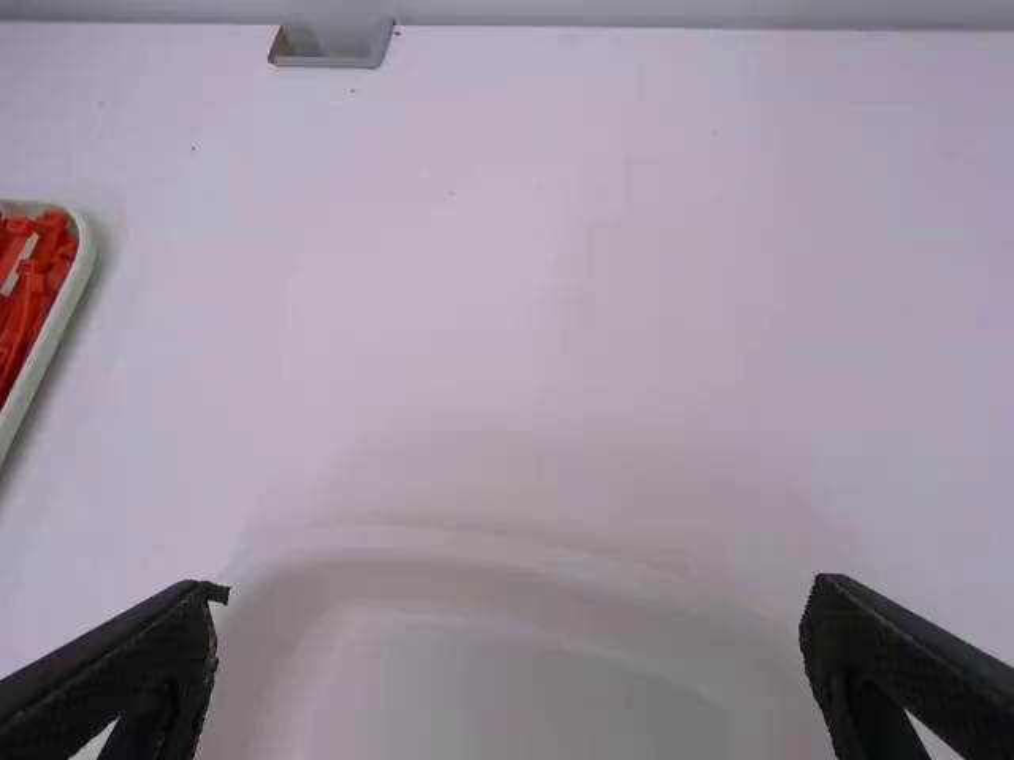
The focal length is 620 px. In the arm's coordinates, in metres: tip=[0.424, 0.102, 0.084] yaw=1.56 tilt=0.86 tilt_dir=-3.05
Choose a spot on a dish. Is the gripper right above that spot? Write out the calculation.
Dish: at (523, 649)
Where the gripper would land: (559, 635)
Error right in the picture ≈ -0.012 m
Error up in the picture ≈ -0.004 m
Picture right, in the arm's axes = (cos(yaw), sin(yaw)) = (cos(1.56), sin(1.56)) = (0.011, 1.000)
Picture up, in the arm's axes = (-sin(yaw), cos(yaw)) = (-1.000, 0.011)
Move = error right × picture right + error up × picture up = -0.012 × (0.011, 1.000) + (-0.004) × (-1.000, 0.011) = (0.004, -0.012) m
Goal = tip + move = (0.424, 0.102) + (0.004, -0.012) = (0.428, 0.090) m
Length of the move = √(0.004² + (-0.012)²) = 0.013 m
Lined up (within 0.02 m)? 0.013 < 0.02, so yes
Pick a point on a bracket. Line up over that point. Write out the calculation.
Bracket: at (330, 41)
Where the gripper would land: (559, 635)
Error right in the picture ≈ -0.114 m
Error up in the picture ≈ 0.306 m
Picture right, in the arm's axes = (cos(yaw), sin(yaw)) = (cos(1.56), sin(1.56)) = (0.011, 1.000)
Picture up, in the arm's axes = (-sin(yaw), cos(yaw)) = (-1.000, 0.011)
Move = error right × picture right + error up × picture up = -0.114 × (0.011, 1.000) + 0.306 × (-1.000, 0.011) = (-0.307, -0.111) m
Goal = tip + move = (0.424, 0.102) + (-0.307, -0.111) = (0.117, -0.009) m
Length of the move = √((-0.307)² + (-0.111)²) = 0.326 m
Lined up already (within 0.02 m)? 0.326 ≥ 0.02, so no
